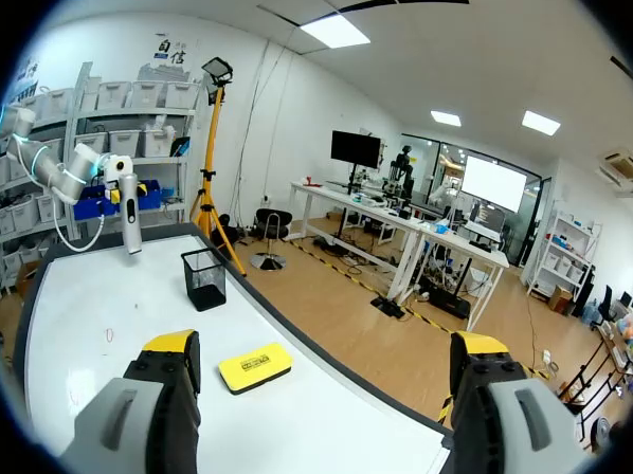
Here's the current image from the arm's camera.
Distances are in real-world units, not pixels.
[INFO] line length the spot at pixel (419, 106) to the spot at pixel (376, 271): 11 feet
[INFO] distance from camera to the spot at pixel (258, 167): 9 feet
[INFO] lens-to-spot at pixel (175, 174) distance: 6 feet
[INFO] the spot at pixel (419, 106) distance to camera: 12 feet
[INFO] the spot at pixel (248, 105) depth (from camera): 7 feet
